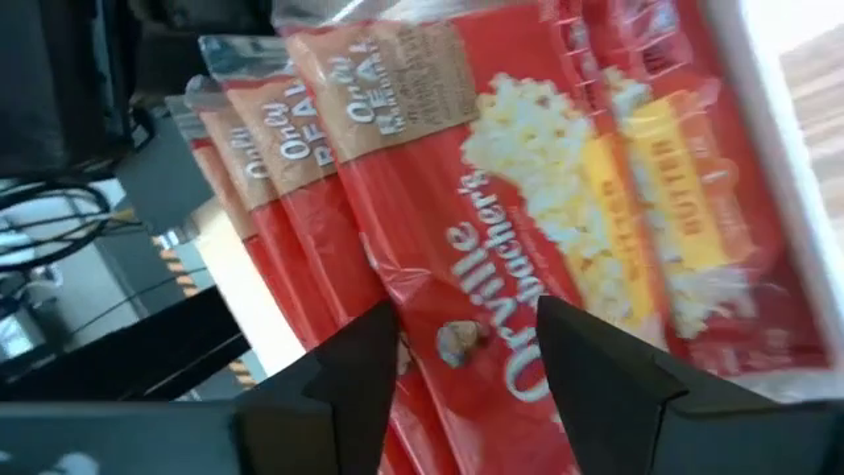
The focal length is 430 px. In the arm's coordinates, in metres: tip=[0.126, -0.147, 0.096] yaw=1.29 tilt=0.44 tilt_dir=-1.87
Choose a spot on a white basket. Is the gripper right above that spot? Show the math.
White basket: at (758, 93)
Spot straight below the gripper: (465, 315)
Gap right in the picture ≈ 0.073 m
Gap up in the picture ≈ 0.053 m
Picture right, in the arm's axes = (cos(yaw), sin(yaw)) = (cos(1.29), sin(1.29)) = (0.277, 0.961)
Picture up, in the arm's axes = (-sin(yaw), cos(yaw)) = (-0.961, 0.277)
Move = gap right × picture right + gap up × picture up = 0.073 × (0.277, 0.961) + 0.053 × (-0.961, 0.277) = (-0.031, 0.085) m
Goal = tip + move = (0.126, -0.147) + (-0.031, 0.085) = (0.095, -0.062) m
Length of the move = √((-0.031)² + 0.085²) = 0.090 m
Lined up (within 0.02 m)? 0.090 ≥ 0.02, so no
